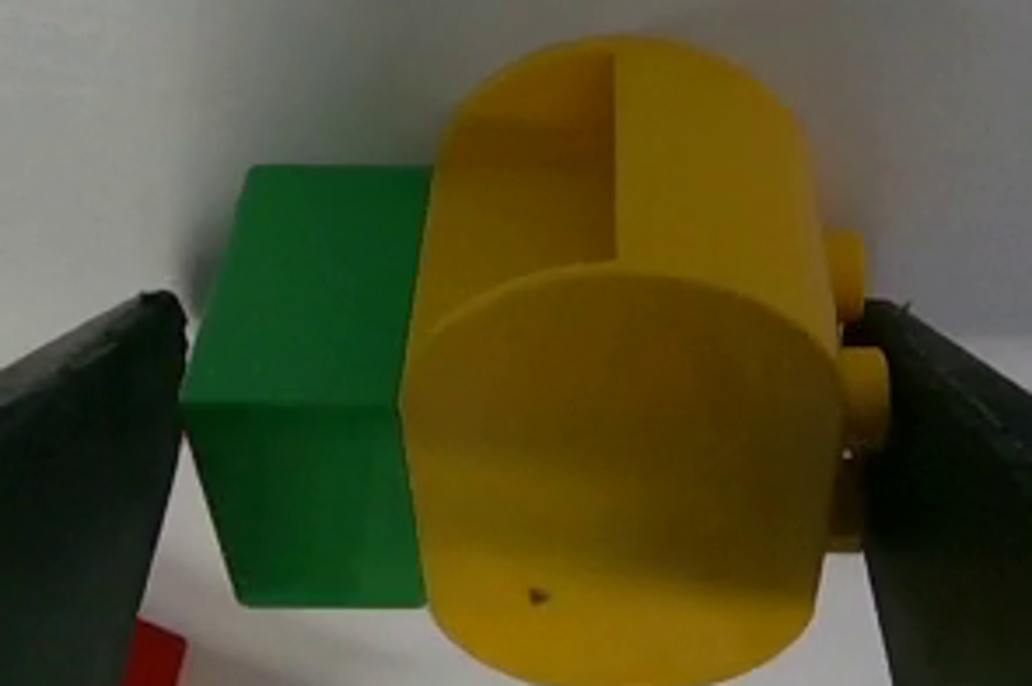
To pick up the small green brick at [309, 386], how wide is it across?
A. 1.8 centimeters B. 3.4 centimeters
A
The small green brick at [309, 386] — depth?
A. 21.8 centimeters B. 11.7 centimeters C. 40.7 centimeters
B
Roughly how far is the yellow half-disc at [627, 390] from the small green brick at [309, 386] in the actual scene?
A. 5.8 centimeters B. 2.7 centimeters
B
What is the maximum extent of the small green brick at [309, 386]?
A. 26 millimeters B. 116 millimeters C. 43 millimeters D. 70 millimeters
C
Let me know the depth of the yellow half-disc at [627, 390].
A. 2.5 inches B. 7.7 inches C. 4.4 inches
C
